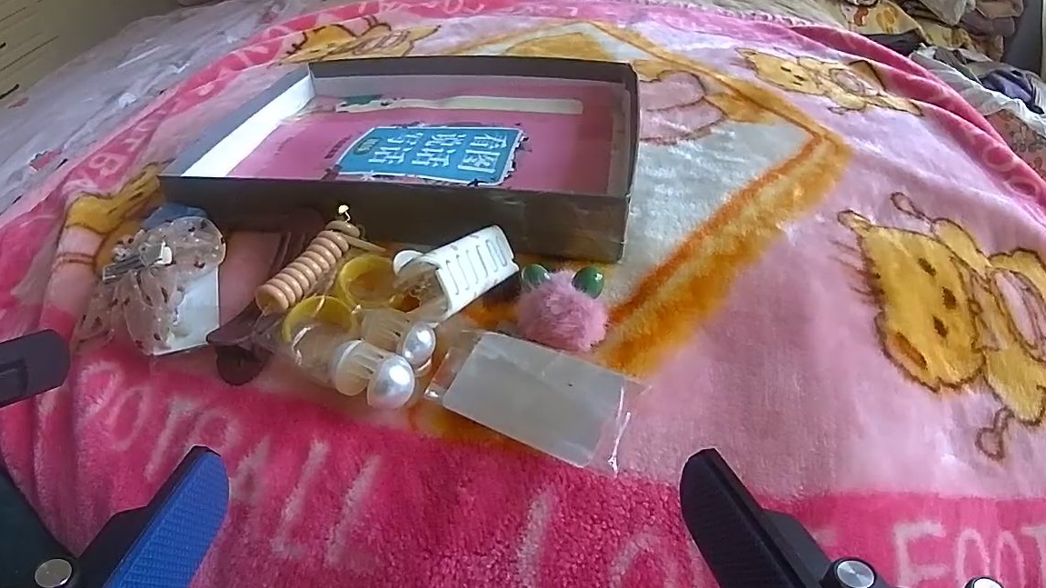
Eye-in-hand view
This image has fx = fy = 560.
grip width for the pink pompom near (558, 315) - 3.7 cm.
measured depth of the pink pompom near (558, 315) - 23.3 cm.
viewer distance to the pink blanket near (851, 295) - 24.1 cm.
